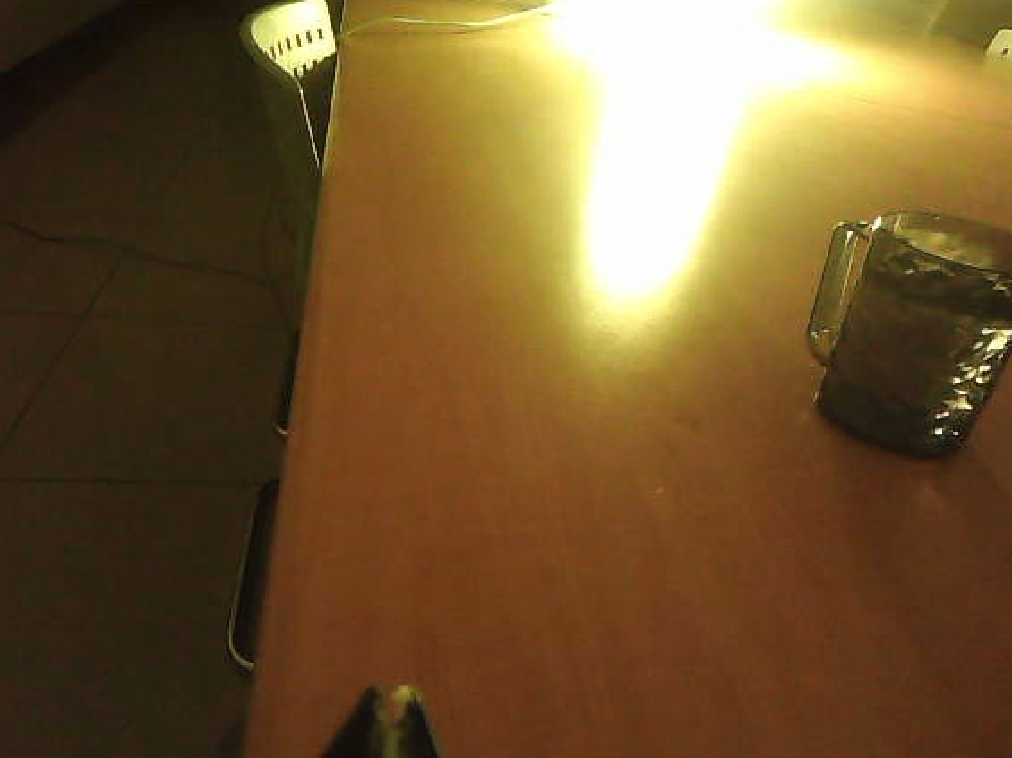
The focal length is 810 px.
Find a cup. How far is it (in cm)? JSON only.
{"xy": [919, 305], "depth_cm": 36.6}
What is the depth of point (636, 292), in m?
0.523
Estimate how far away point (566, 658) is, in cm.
27.2
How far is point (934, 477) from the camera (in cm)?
37.7
